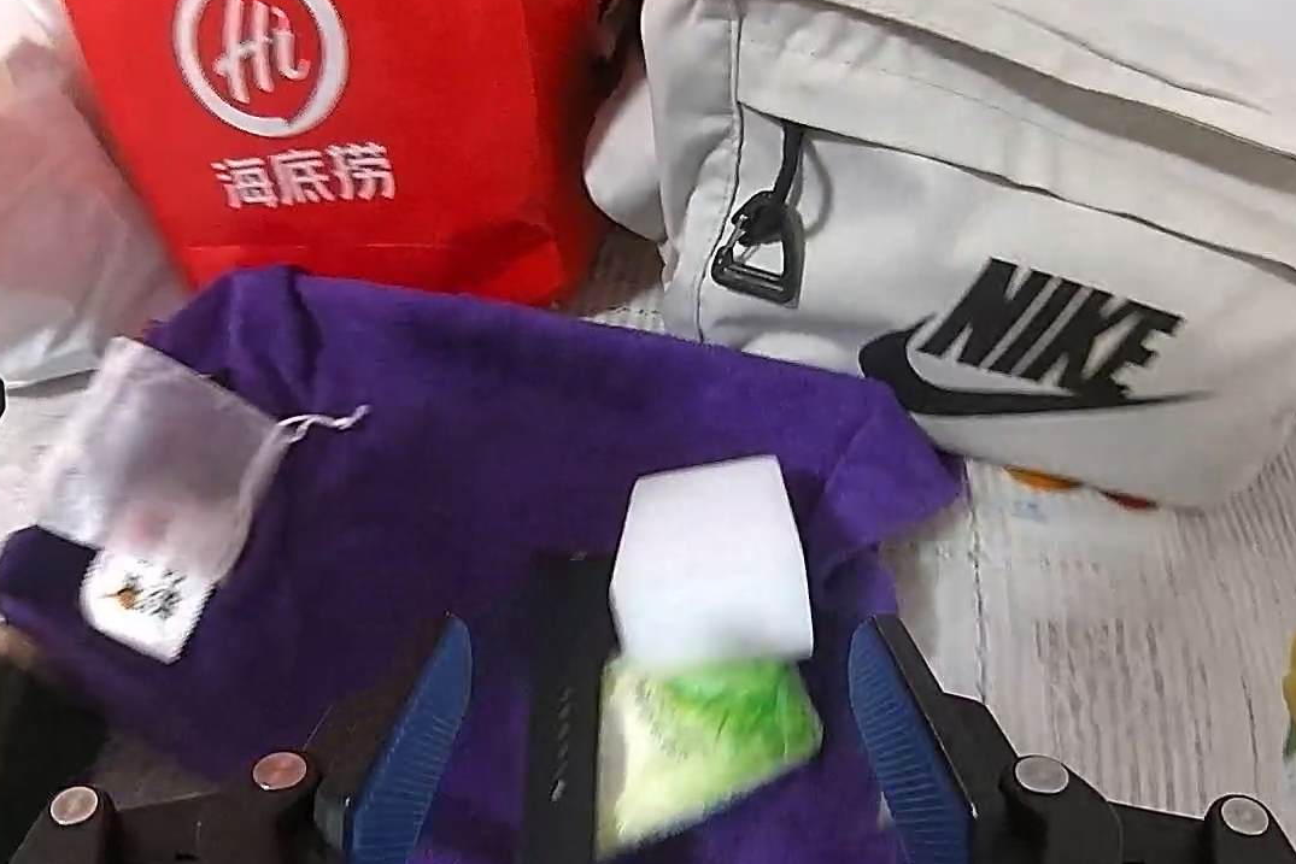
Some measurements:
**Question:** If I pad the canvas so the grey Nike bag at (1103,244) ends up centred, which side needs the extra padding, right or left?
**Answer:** right

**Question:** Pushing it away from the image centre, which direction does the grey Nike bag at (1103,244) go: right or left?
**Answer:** right

